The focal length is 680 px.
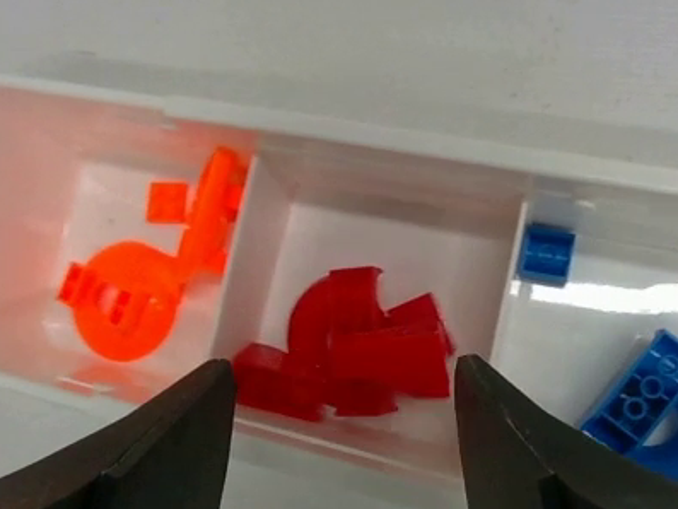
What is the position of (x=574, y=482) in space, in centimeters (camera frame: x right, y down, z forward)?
(2.8, 2.7, 7.7)

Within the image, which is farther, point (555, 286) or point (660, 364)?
point (555, 286)

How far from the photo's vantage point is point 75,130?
254 millimetres

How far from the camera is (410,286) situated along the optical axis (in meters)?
0.237

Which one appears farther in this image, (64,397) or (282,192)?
(282,192)

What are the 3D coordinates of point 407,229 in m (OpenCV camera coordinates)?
(0.024, -0.009, 0.241)

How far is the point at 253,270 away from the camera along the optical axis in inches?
9.11

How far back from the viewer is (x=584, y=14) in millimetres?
241

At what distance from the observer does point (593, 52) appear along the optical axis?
23.8cm

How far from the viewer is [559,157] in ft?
0.571

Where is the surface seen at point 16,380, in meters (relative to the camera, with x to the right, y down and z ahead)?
(-0.100, 0.039, 0.210)

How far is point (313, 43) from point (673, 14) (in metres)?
0.131

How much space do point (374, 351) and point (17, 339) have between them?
0.467 feet

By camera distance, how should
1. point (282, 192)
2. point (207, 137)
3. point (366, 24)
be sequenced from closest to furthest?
point (207, 137) → point (282, 192) → point (366, 24)

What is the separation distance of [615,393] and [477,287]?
5.9 centimetres

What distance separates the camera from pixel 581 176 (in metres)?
0.171

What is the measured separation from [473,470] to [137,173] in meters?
0.200

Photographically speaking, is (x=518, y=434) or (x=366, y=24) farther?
(x=366, y=24)

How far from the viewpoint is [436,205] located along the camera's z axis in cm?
22.9

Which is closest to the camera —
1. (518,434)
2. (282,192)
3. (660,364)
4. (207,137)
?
(518,434)

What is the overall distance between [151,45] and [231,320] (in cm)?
13.4

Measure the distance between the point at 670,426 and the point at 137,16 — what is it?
25.8 cm

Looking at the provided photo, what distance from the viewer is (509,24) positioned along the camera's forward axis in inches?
9.76
